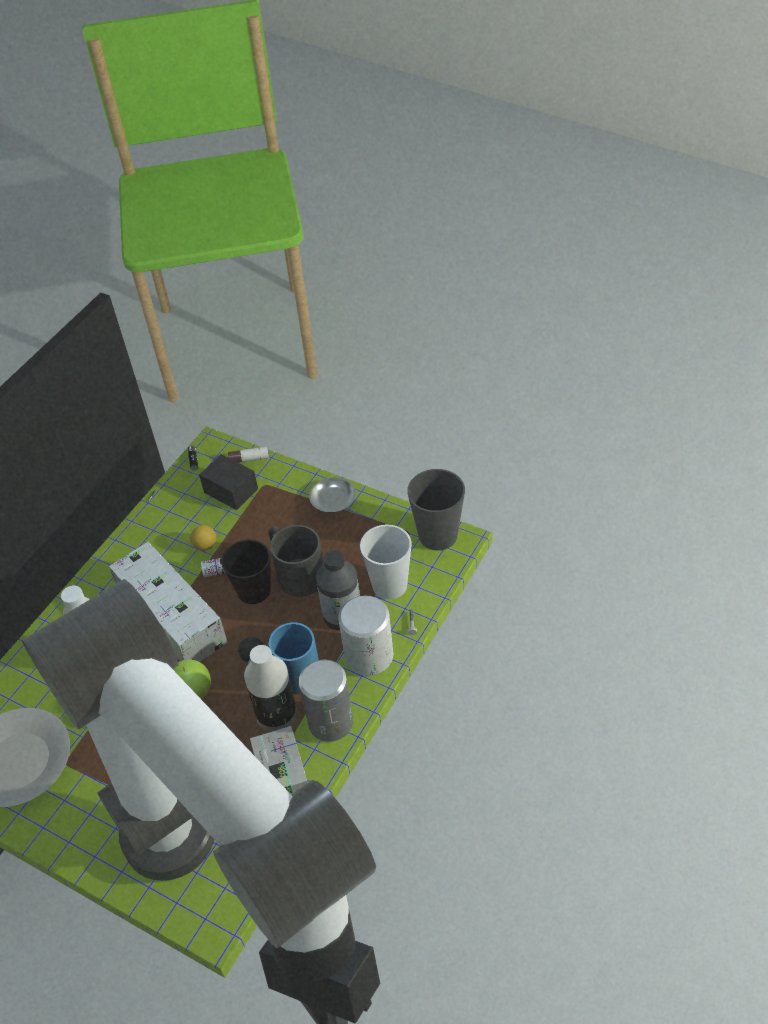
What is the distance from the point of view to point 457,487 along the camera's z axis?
5.922 feet

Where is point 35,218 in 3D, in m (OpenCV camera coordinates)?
(-1.124, -0.947, 3.641)

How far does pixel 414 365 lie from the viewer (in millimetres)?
3071

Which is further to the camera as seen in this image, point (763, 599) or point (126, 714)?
point (763, 599)

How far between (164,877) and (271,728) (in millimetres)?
255

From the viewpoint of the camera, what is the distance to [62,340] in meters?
1.876

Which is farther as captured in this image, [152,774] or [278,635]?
[278,635]

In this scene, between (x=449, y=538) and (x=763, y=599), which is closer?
(x=449, y=538)

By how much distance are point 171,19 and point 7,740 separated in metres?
1.807

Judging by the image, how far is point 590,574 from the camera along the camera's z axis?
2.577m

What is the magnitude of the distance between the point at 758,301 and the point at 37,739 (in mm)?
2344

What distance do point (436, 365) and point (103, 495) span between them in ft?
3.973

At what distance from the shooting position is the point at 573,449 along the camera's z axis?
2832 millimetres

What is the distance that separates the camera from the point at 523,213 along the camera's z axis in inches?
137.34

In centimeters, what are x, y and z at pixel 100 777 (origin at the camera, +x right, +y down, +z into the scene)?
(-40.6, 38.0, 161.5)

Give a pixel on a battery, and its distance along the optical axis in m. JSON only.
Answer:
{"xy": [249, 454], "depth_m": 1.987}

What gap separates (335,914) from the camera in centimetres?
97.8

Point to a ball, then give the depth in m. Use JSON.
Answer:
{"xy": [203, 537], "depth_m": 1.844}

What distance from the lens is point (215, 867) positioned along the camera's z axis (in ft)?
4.976
